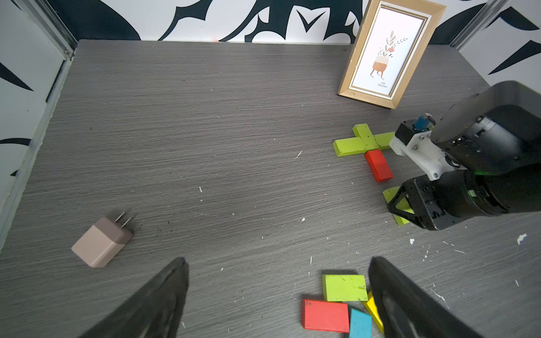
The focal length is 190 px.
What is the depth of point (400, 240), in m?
0.322
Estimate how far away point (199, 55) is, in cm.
46.5
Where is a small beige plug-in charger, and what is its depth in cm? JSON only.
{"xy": [100, 241], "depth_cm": 24.2}
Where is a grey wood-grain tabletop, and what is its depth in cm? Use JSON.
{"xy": [204, 131], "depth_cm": 36.6}
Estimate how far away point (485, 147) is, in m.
0.166
